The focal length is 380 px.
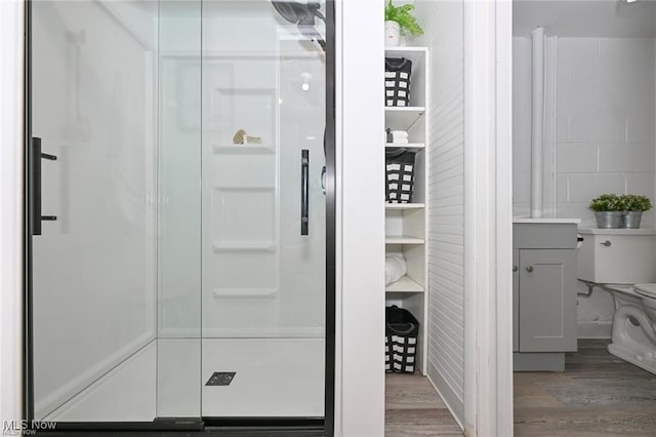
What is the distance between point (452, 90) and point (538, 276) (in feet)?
3.65

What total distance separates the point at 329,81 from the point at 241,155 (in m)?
0.47

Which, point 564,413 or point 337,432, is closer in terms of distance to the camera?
point 337,432

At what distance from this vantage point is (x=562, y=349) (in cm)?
205

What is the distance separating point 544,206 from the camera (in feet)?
8.69

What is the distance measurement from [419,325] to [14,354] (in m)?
1.84

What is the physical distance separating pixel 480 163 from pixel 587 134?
176 cm

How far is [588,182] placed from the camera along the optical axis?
2.65 m

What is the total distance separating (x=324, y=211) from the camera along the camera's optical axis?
1.48 m

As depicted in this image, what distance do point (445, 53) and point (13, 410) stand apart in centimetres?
231

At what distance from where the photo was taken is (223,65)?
151cm

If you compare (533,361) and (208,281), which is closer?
(208,281)

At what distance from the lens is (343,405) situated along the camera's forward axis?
1361 millimetres

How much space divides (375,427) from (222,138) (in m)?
1.24

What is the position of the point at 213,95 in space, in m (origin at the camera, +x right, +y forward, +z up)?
(-0.45, 1.50, 0.49)

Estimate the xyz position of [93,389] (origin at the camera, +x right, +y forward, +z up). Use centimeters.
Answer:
(-95, 154, -70)

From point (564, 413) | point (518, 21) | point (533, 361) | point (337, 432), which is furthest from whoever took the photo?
point (518, 21)

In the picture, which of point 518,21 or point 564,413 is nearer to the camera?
point 564,413

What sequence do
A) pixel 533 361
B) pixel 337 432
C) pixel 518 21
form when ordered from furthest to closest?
pixel 518 21
pixel 533 361
pixel 337 432

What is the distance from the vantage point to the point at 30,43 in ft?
4.66

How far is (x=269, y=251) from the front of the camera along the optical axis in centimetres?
160

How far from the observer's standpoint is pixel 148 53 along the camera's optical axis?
1531 millimetres

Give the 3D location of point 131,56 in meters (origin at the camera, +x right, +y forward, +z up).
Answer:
(-0.84, 1.62, 0.69)
